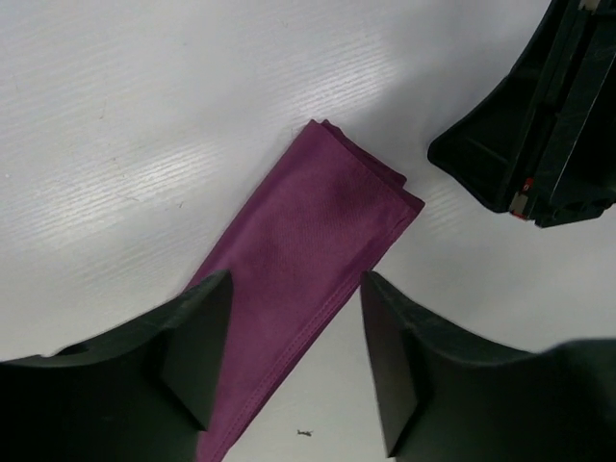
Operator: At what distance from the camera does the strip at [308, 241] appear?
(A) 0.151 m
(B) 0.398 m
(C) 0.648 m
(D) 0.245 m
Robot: D
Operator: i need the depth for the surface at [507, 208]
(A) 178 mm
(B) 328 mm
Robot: A
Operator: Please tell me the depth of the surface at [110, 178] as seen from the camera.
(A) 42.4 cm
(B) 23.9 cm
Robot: B
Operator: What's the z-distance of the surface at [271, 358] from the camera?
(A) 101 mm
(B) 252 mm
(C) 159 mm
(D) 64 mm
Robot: B
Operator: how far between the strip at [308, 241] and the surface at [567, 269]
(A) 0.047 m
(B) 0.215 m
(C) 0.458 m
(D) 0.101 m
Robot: B
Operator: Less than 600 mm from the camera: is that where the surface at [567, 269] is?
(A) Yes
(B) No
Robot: A
